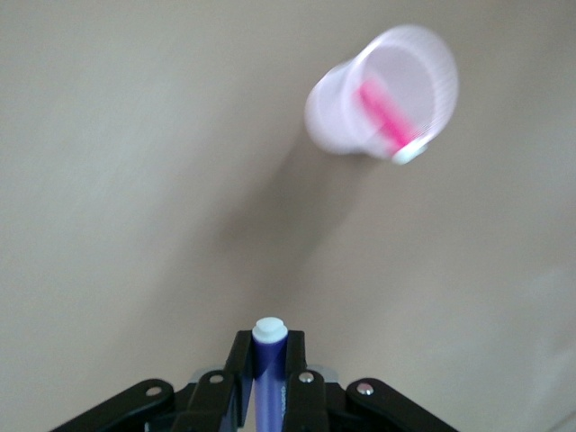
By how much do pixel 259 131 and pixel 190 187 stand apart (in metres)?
0.082

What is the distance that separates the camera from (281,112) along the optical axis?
32.9cm

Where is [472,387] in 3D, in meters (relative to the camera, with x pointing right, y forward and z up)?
(0.249, 0.473, -0.229)

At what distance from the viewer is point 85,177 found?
291 mm

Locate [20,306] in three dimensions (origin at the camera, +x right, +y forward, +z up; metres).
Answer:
(-0.231, 0.295, -0.074)

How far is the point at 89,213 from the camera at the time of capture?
0.297m

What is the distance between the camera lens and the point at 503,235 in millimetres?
438

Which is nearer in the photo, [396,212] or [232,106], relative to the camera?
[232,106]

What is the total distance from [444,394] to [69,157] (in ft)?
1.672

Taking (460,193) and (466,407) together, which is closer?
(460,193)

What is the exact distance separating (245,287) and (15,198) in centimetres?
20.9

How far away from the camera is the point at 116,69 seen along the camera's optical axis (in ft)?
0.929

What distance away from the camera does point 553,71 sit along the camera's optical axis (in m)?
0.411

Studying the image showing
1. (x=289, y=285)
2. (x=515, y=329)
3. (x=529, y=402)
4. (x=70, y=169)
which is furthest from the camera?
(x=529, y=402)

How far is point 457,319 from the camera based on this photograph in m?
0.442

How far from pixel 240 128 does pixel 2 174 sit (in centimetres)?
19.4

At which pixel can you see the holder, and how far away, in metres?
[335,101], 0.276 metres

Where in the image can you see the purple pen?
(268, 382)

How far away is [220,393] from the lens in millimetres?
109
